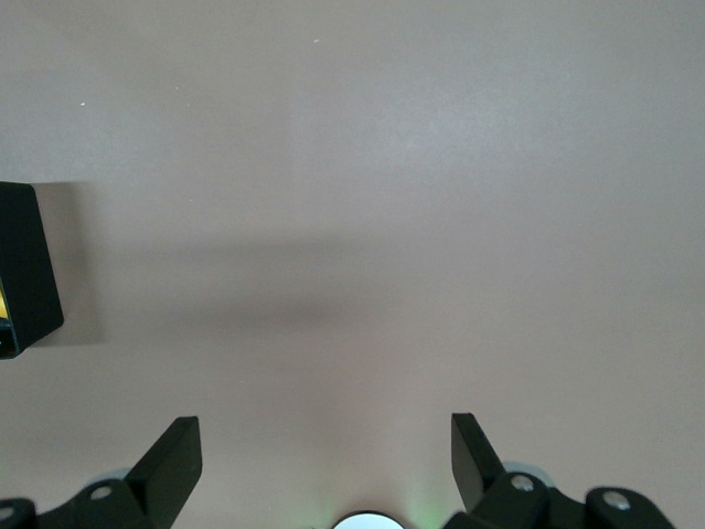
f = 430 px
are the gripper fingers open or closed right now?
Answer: The gripper is open, with a wide gap between the two fingers.
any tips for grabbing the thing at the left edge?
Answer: Shift left first so all of it is in view, then grip it by one of its sides.
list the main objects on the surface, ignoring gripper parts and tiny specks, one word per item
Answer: box
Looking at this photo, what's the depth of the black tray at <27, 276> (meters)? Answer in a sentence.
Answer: The black tray at <27, 276> lies at roughly 0.591 m from the camera.
